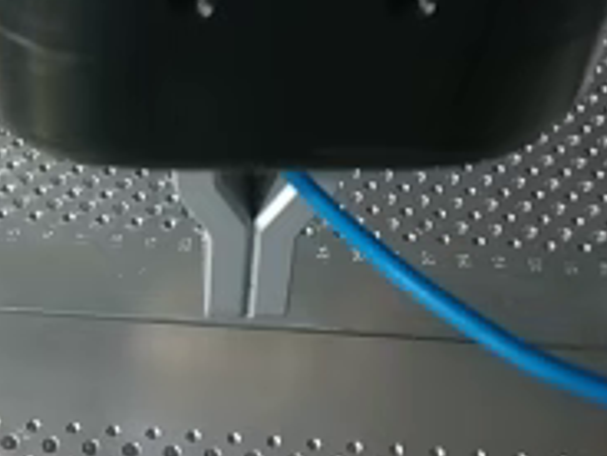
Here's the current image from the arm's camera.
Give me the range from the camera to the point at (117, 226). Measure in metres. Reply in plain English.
The point at (117, 226) lies at roughly 0.576 m from the camera.

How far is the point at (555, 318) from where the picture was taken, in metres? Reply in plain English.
Seen from the camera, the point at (555, 318) lies at a depth of 0.571 m.

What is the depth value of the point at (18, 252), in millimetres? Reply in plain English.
From where the picture was taken, the point at (18, 252) is about 555 mm away.

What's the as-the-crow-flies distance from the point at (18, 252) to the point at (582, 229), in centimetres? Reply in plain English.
Going straight from the point at (18, 252) to the point at (582, 229) covers 33.0 cm.

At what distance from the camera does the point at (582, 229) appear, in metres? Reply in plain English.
From the viewpoint of this photo, the point at (582, 229) is 0.617 m away.

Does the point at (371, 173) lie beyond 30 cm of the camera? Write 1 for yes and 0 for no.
1

